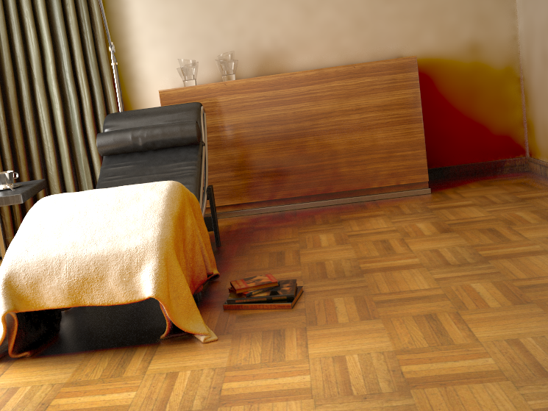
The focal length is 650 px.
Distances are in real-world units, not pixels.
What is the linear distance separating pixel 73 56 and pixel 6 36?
46cm

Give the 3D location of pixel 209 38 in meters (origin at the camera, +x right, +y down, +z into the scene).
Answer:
(-0.46, -1.19, 4.54)

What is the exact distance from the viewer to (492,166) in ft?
15.4

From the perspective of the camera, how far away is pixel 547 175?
4.36m

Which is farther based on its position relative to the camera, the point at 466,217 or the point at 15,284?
the point at 466,217

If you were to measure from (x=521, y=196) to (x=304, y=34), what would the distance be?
1800 millimetres

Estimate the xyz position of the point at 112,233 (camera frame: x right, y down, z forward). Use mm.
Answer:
(-581, 100, 2315)

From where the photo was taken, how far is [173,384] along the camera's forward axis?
6.51 ft

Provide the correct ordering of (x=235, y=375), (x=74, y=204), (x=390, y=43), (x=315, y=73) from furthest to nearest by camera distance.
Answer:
(x=390, y=43) > (x=315, y=73) > (x=74, y=204) > (x=235, y=375)

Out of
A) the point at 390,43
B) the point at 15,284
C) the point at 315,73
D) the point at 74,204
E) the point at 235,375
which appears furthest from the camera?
the point at 390,43

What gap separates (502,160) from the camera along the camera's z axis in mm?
4673

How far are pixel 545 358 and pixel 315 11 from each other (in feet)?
10.5

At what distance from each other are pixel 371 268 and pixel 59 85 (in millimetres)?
2526

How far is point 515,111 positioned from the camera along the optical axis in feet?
15.1

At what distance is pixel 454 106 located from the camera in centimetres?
461

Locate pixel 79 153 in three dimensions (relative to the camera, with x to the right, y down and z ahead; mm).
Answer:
(-1308, -350, 4287)

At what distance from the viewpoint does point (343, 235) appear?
3.50 m

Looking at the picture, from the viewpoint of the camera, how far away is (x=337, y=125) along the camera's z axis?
421cm

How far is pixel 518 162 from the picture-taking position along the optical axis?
4.68m

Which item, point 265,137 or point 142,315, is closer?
point 142,315

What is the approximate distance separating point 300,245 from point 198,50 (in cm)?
188

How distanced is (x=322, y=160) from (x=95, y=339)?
87.5 inches

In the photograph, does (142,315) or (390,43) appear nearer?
(142,315)
